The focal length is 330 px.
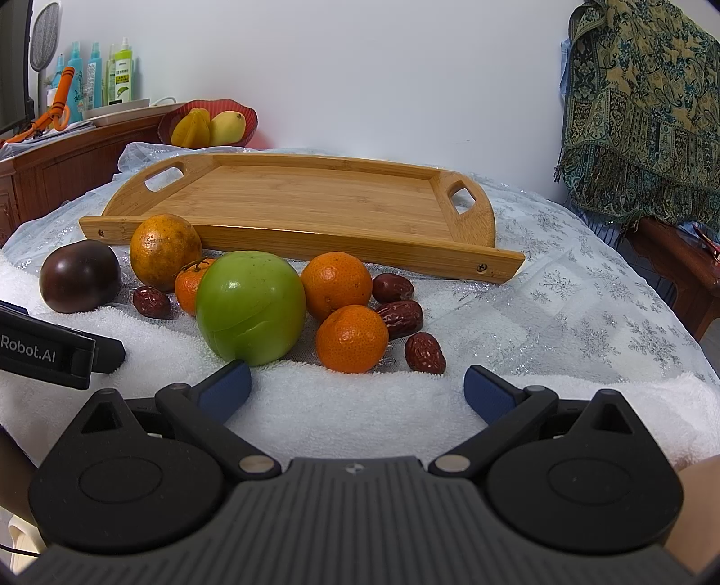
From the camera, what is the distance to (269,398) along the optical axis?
5.50 inches

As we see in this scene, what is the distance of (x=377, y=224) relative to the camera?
0.949 ft

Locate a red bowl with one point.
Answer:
(239, 108)

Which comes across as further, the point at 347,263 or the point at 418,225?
the point at 418,225

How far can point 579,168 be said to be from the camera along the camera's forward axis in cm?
53.7

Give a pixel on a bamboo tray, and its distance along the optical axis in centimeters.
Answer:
(315, 198), 33.4 centimeters

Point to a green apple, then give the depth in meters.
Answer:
(251, 307), 0.144 meters

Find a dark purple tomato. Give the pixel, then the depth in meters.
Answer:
[80, 276], 0.158 meters

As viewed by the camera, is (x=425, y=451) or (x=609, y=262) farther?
(x=609, y=262)

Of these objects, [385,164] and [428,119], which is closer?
[385,164]

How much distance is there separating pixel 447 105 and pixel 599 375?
2.247 feet

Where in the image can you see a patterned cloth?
[644, 113]

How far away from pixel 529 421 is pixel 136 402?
0.346 ft

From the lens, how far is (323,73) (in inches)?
25.93

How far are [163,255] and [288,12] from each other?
0.740 metres

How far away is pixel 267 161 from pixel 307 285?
334mm

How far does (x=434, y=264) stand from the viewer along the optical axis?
0.231m

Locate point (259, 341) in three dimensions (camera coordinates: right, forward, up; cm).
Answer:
(-4.5, 14.8, -2.5)

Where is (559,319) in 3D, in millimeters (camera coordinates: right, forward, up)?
(149, 213, -24)

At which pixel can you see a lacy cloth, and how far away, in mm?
(585,293), 248 mm

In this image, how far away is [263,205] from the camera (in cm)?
31.0

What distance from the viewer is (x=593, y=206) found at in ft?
1.840

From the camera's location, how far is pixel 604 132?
1.602ft
